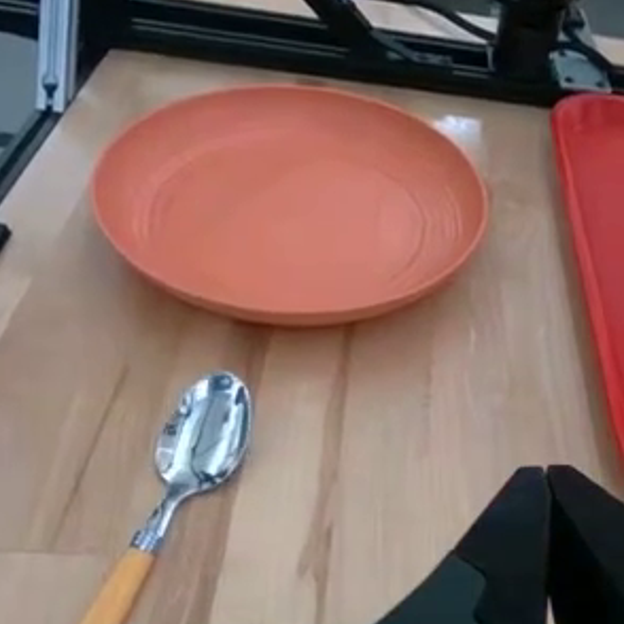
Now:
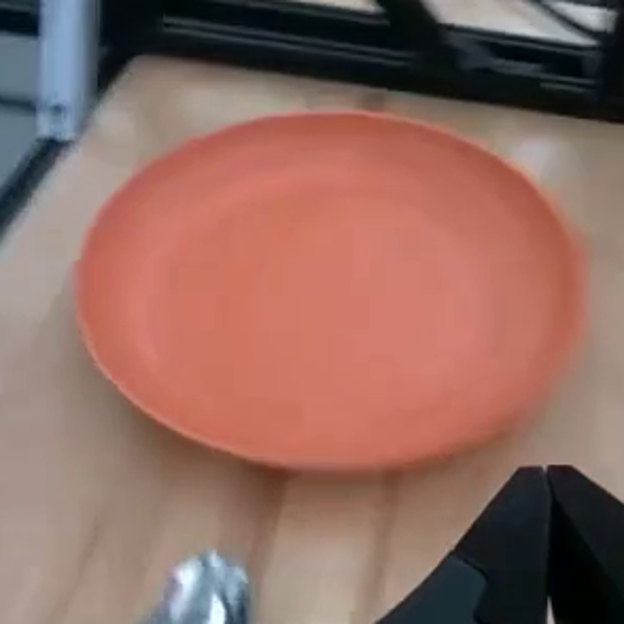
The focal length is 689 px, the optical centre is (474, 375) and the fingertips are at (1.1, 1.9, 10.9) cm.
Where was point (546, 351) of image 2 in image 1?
[460, 247]
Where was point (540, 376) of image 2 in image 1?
[456, 264]
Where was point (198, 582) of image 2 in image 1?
[207, 400]
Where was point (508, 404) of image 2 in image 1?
[432, 280]
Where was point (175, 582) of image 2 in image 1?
[187, 404]
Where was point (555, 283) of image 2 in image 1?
[465, 204]
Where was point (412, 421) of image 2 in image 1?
[362, 293]
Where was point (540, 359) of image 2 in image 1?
[455, 253]
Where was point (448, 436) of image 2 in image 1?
[389, 299]
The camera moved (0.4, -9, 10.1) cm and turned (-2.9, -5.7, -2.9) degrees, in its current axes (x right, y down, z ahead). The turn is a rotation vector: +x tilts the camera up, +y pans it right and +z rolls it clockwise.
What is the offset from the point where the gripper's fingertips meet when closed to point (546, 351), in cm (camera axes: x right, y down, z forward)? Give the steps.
Match in image 1: (460, 247)
Lens distortion: small
Without the rotation = (460, 247) rotated by (2.9, 5.7, 2.9) degrees = (536, 211)
Disparity in y = 211 - 351 = -140 px
Pixels from centre = 211 - 375 = -164 px
Depth = (focal length × move down - pixels from centre × move ahead) / disparity = (689 × (-9) - (-164) × 10.1) / (-140) = (-6201 - (-1656.4)) / (-140) = -4544.6 / (-140) = 32.5 cm
Right of the camera = (x - centre x) × depth / focal length = (546 - 474) × 32.5 / 689 = 3.4 cm
Down from the camera = (y - centre y) × depth / focal length = (351 - 375) × 32.5 / 689 = -1.1 cm
From the fingertips = (right, down, depth) - fingertips = (3.4, -1.1, 32.5) - (1.1, 1.9, 10.9) = (2.3, -3.0, 21.6) cm
Between the fingers? no
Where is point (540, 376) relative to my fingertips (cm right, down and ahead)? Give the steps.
Match in image 1: (456, 264)
Lens distortion: small
Without the rotation = (456, 264) rotated by (2.9, 5.7, 2.9) degrees = (531, 228)
Disparity in y = 228 - 376 = -148 px
Pixels from centre = 228 - 375 = -147 px
Depth = (focal length × move down - pixels from centre × move ahead) / disparity = (689 × (-9) - (-147) × 10.1) / (-148) = (-6201 - (-1484.7)) / (-148) = -4716.3 / (-148) = 31.9 cm
Right of the camera = (x - centre x) × depth / focal length = (540 - 474) × 31.9 / 689 = 3.1 cm
Down from the camera = (y - centre y) × depth / focal length = (376 - 375) × 31.9 / 689 = 0.0 cm
From the fingertips = (right, down, depth) - fingertips = (3.1, 0.0, 31.9) - (1.1, 1.9, 10.9) = (2.0, -1.9, 21.0) cm
Between the fingers? no
